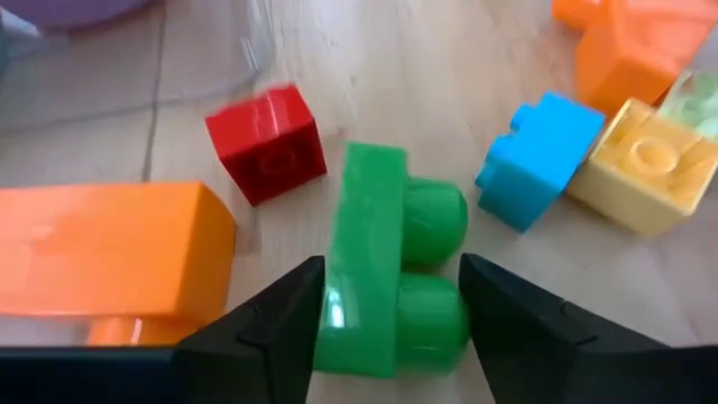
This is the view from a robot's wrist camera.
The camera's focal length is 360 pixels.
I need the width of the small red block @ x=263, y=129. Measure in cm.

3.0 centimetres.

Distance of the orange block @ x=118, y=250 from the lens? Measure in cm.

9.6 centimetres.

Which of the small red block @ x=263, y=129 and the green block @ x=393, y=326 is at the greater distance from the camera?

The small red block.

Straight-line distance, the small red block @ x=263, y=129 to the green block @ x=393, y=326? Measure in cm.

7.0 centimetres.

